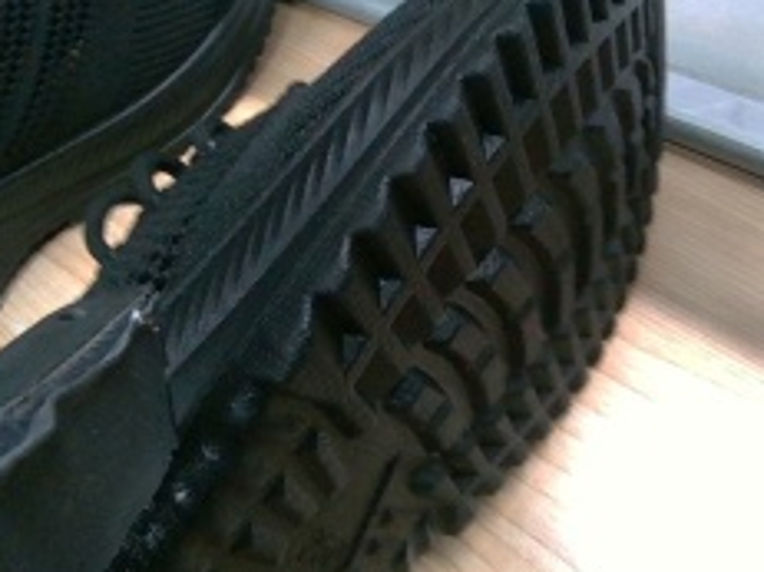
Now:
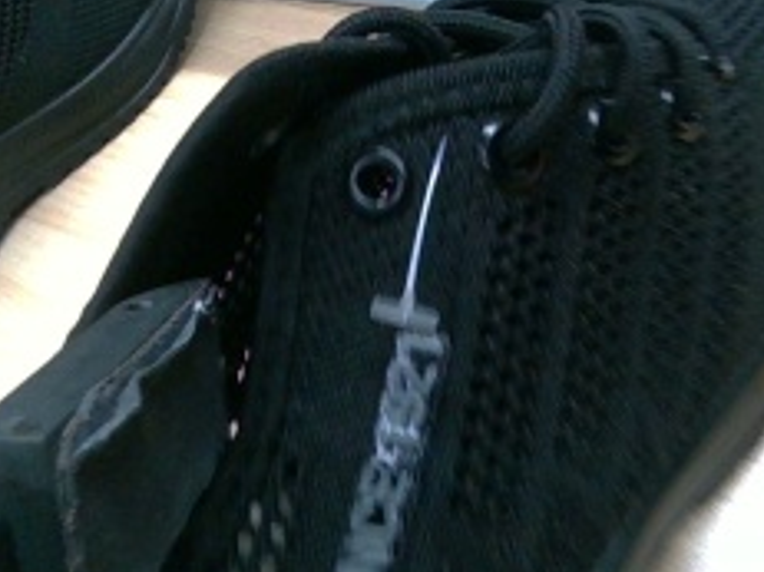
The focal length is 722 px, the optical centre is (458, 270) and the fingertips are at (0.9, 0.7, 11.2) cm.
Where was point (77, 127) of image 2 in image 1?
[123, 156]
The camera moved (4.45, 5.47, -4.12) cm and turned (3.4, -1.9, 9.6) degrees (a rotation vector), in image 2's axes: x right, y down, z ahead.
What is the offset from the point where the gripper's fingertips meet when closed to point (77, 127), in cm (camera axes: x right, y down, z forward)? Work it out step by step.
In image 1: (123, 156)
Lens distortion: small
With the camera's turn undone = (123, 156) rotated by (-3.4, 1.9, -9.6) degrees = (143, 255)
Disparity in y = 255 - 127 = 128 px
Pixels from centre = 255 - 270 = -15 px
Depth = (focal length * move down - pixels from centre * move ahead) / disparity = (722 * 5.47 - (-15) * (-4.12)) / 128 = (3949.34 - 61.8) / 128 = 3887.54 / 128 = 30.4 cm
Right of the camera: about -16.2 cm
Down from the camera: about -6.1 cm
Offset = (right, down, depth) - fingertips = (-16.2, -6.1, 30.4) - (0.9, 0.7, 11.2) = (-17.1, -6.8, 19.2) cm
Is that point where the fingertips would close? no
